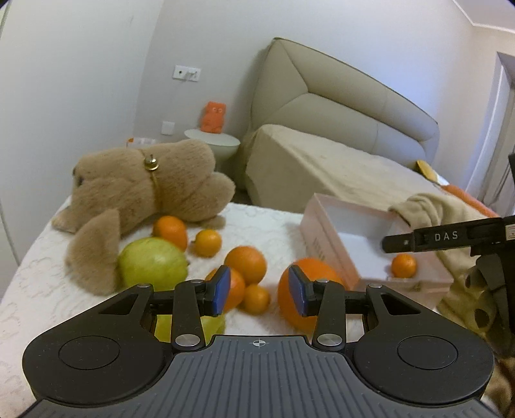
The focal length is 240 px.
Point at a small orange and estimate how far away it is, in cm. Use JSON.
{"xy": [247, 260], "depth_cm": 24.9}
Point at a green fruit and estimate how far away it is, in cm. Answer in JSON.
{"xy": [149, 260], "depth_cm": 19.6}
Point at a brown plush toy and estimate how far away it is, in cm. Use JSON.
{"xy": [120, 186], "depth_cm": 22.9}
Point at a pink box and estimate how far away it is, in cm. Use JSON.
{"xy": [338, 240], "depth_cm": 28.8}
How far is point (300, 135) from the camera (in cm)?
122.6
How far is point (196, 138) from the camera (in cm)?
130.1
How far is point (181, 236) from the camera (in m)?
0.261
